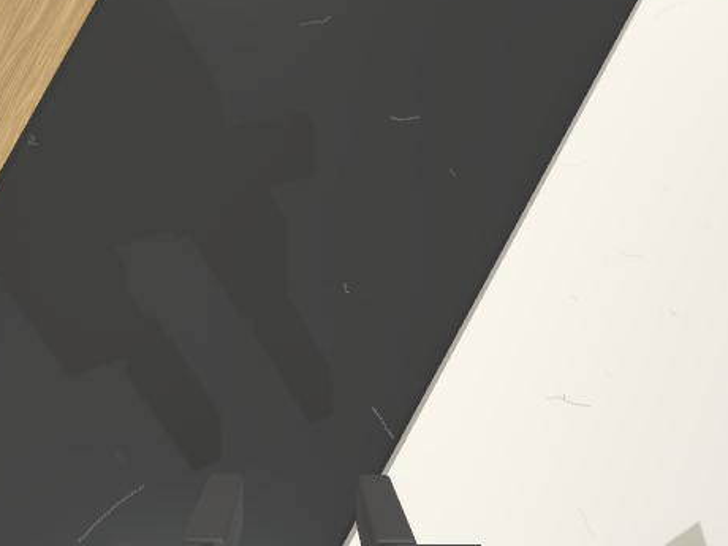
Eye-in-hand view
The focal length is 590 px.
**Question:** For alignment with the surface at <451, 98>, would you move the gripper left or right?
**Answer:** right

**Question:** Teleop check: in the wrist view, should I jog up or down to line up with the surface at <451, 98>, and how far? No need to be exact. Don't use digits.
**Answer:** one hundred eight millimetres up

**Question:** What's the spacing between the jaw tips and the surface at <322, 491>? No need to be exact. Don't use digits.
**Answer:** twenty-three millimetres

**Question:** Give me the depth of the surface at <451, 98>. No need to be exact. Don't use digits.
**Answer:** one hundred eighty-five millimetres

